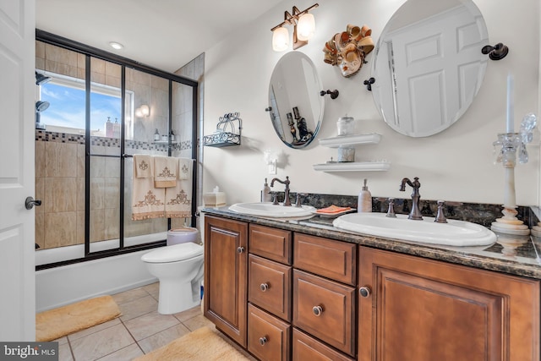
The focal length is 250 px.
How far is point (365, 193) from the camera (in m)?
1.390
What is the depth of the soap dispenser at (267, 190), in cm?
193.9
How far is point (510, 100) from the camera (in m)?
0.960
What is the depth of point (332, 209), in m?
1.465
